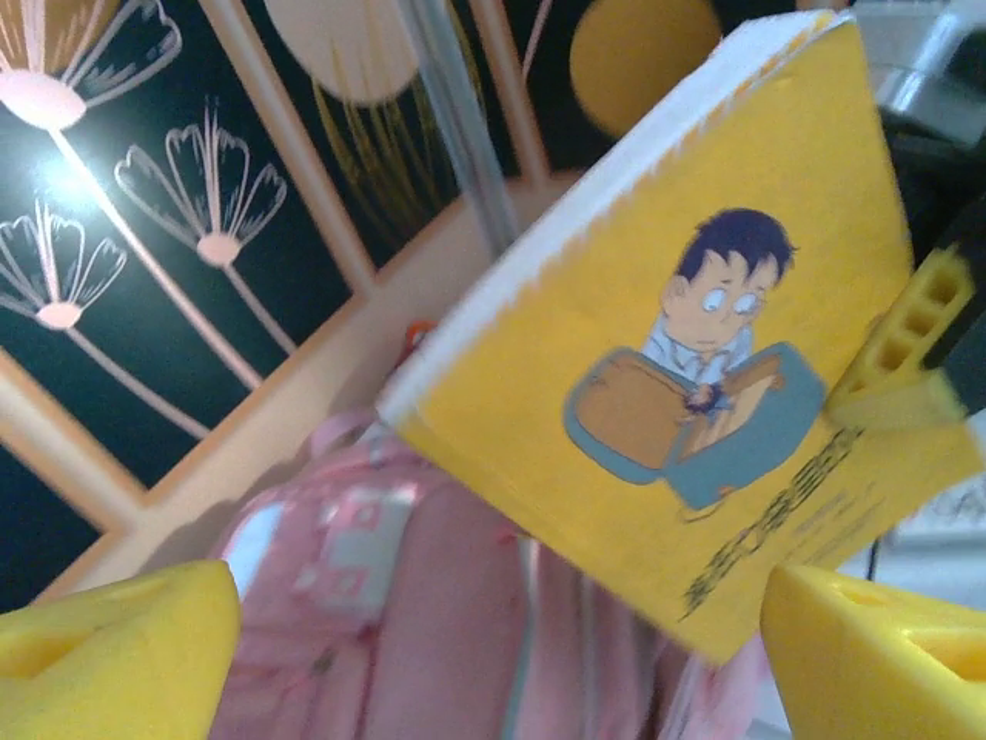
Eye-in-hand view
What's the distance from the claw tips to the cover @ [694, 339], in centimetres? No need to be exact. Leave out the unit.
11
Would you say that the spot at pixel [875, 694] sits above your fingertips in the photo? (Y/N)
N
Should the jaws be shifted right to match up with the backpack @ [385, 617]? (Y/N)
N
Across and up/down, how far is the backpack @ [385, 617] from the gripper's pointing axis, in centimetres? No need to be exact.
left by 8 and down by 27
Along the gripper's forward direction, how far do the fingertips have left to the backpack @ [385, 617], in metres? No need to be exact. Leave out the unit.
0.24
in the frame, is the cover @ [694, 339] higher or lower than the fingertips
higher
